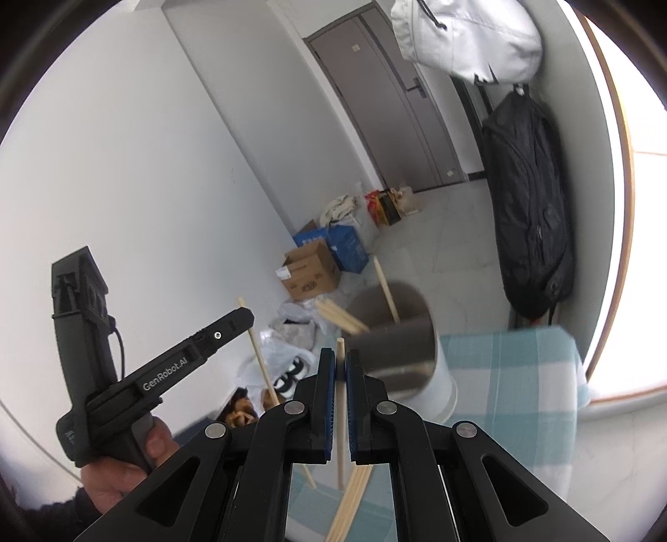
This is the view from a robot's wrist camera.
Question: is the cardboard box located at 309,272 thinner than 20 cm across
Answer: No.

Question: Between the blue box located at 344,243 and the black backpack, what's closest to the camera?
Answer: The black backpack is in front.

